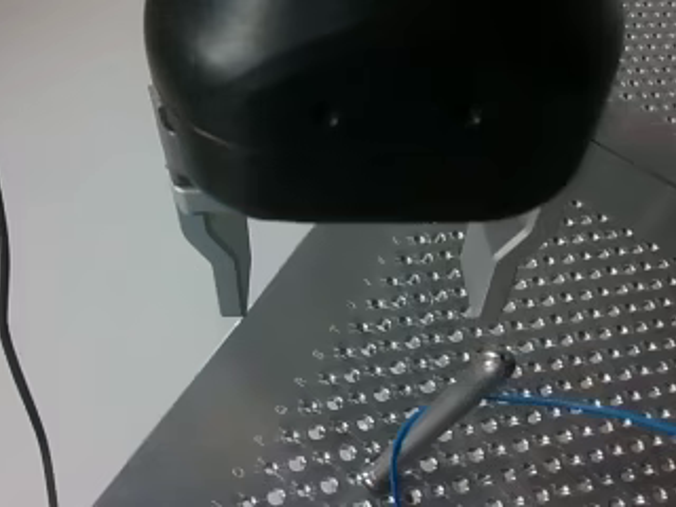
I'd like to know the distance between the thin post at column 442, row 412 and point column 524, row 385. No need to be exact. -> Just about 16 cm.
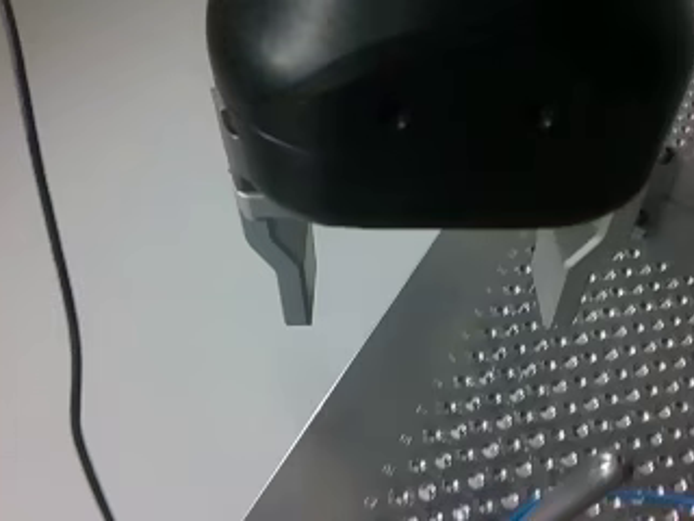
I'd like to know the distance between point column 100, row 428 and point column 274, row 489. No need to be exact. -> Just about 10 cm.
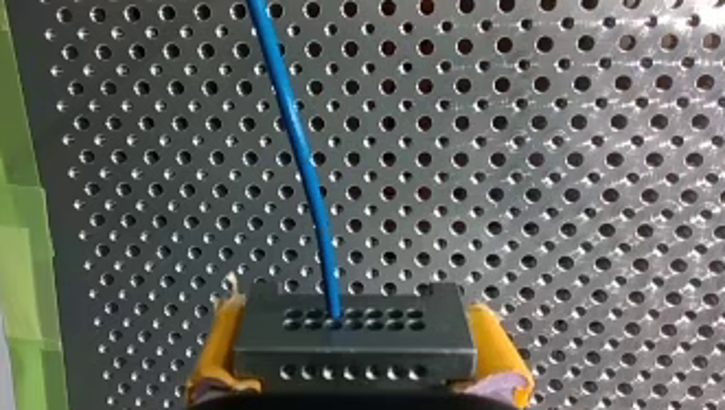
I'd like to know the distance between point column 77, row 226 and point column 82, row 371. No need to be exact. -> Just about 11 cm.
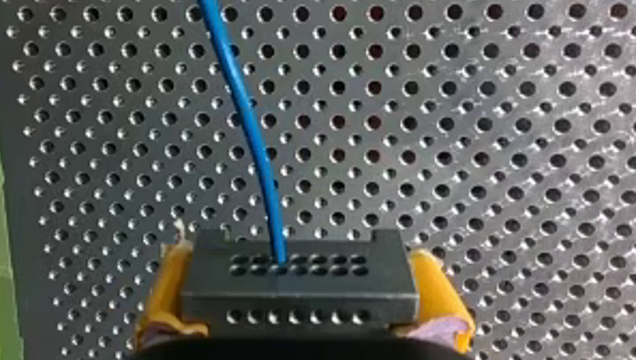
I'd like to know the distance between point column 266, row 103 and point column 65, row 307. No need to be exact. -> Just about 21 cm.
